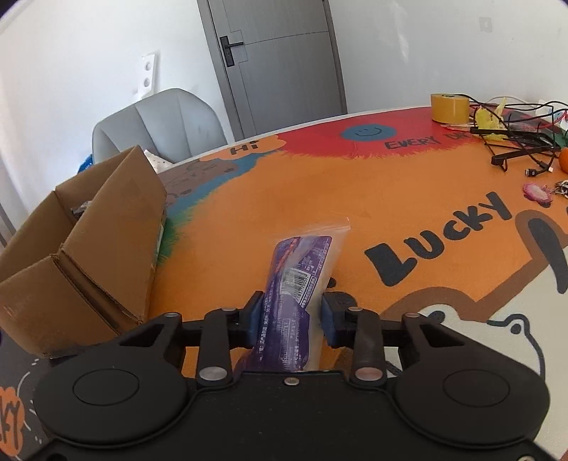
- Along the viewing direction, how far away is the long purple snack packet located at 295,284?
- 13.3 cm
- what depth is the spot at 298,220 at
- 24.8 cm
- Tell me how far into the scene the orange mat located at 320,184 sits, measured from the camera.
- 29.4 cm
